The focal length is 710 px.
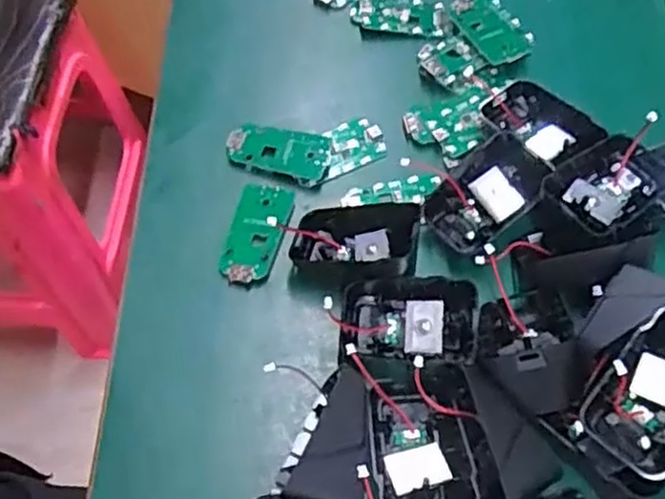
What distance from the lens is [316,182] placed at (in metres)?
0.43

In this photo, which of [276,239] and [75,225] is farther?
[75,225]

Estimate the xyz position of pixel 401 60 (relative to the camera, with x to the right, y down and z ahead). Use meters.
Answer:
(0.046, -0.127, 0.476)

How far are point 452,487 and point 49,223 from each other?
2.179ft

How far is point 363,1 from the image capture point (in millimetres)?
492

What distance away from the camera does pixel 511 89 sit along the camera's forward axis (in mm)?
442

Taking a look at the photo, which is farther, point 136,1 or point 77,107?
point 77,107

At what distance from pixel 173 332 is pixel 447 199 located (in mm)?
173

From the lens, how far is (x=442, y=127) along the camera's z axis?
0.45 meters

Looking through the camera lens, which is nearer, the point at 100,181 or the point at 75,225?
the point at 75,225

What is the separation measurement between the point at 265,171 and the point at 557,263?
17.7cm

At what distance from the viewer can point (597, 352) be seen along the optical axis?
12.97 inches

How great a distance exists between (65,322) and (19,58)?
40.5 cm

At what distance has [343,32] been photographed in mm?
494

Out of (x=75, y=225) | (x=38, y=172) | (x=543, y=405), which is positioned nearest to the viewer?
(x=543, y=405)

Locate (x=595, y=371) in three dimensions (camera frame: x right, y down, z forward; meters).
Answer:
(0.119, 0.056, 0.329)

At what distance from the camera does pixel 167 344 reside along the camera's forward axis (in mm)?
384

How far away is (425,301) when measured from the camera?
0.38m

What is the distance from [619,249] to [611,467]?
108 millimetres

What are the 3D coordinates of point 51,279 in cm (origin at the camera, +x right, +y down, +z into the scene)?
(-37.2, 3.9, 92.2)

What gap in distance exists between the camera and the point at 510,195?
0.42 metres

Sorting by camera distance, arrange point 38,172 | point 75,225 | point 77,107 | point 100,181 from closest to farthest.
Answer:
point 38,172, point 75,225, point 77,107, point 100,181

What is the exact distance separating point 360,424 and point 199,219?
0.16 meters
